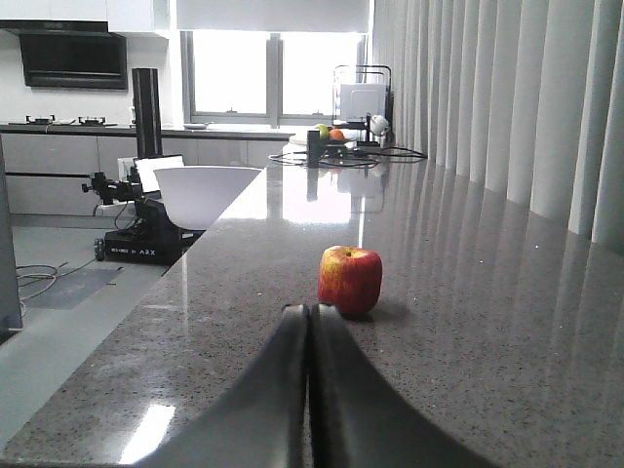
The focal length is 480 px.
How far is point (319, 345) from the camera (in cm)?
9.9
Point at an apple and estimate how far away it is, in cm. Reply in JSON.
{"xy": [349, 275], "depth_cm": 48.5}
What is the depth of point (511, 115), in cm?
123.8
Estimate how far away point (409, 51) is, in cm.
258.6
